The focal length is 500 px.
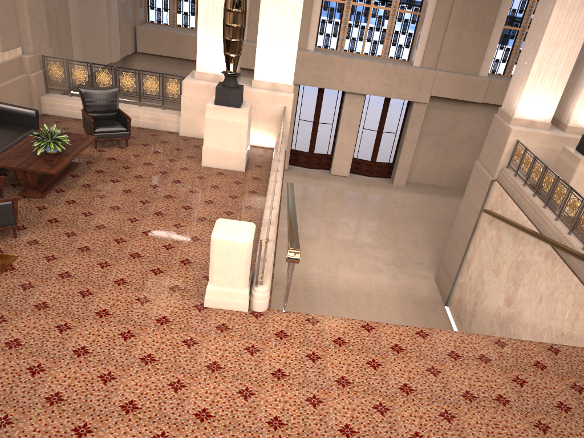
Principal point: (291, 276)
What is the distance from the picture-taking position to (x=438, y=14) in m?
14.3

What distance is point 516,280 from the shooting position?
8.19 metres

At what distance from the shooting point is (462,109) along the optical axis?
1592 centimetres

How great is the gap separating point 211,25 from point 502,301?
6803 millimetres

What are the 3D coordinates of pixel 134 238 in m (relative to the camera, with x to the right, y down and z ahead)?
(-1.86, -0.45, 5.96)

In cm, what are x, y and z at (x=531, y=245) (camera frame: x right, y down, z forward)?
(375, -49, 788)

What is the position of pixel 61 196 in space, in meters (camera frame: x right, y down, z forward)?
(-3.03, -1.05, 6.60)

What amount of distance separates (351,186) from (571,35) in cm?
835

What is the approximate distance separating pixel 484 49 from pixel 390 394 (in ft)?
45.0

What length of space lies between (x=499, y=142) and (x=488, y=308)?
3131 mm

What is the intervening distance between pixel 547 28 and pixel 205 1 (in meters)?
5.69

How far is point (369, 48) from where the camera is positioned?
604 inches

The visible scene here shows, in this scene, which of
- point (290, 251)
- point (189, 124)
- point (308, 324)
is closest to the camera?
point (290, 251)

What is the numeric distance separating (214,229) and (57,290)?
1688mm

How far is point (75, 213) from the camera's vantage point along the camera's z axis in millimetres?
6269

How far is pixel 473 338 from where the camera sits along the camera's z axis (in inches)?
205

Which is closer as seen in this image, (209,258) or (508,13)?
(209,258)

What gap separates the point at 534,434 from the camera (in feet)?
13.8

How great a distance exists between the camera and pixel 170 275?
5415mm

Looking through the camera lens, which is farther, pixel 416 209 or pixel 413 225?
pixel 416 209

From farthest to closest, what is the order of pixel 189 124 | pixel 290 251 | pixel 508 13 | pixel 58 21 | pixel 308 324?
pixel 508 13 → pixel 58 21 → pixel 189 124 → pixel 308 324 → pixel 290 251

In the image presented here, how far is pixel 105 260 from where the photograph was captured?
5485 millimetres
